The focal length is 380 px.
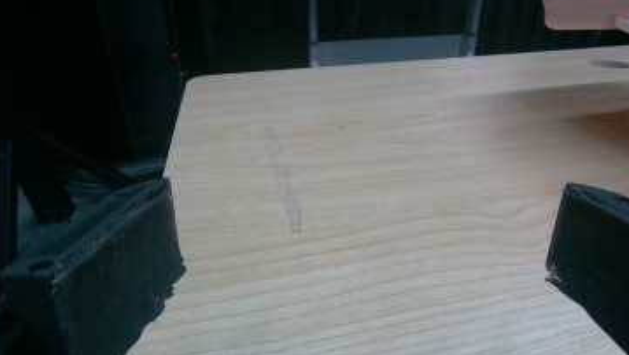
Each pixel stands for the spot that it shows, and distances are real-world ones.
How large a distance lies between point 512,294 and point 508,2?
1.633 metres

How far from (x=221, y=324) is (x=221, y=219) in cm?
7.9

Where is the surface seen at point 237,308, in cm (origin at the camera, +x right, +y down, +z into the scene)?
(-3.6, 6.1, 17.7)

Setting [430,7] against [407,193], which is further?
[430,7]

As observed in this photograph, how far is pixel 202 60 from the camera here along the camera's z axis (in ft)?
4.349

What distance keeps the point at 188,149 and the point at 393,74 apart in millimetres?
284

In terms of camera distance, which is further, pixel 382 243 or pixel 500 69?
pixel 500 69

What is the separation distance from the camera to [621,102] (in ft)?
1.240

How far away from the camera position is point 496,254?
0.657 feet

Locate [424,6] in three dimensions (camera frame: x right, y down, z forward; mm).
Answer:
(409, -635, 1395)

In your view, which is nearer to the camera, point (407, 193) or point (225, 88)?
point (407, 193)

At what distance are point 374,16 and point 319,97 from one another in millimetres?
1098

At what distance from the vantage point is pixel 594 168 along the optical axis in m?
0.271

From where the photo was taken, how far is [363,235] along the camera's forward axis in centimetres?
21.9

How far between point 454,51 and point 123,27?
1212 millimetres

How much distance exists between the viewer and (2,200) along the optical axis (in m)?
0.984

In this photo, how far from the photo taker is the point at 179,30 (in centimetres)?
126.4

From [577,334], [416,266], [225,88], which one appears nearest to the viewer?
[577,334]

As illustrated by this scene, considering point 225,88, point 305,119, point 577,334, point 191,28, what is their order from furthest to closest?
point 191,28, point 225,88, point 305,119, point 577,334

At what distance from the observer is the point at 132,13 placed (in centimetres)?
120.3

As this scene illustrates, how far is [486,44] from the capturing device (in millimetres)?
1537

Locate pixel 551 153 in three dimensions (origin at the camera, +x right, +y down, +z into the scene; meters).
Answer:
(0.188, -0.019, 0.294)

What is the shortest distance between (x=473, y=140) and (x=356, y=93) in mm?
150
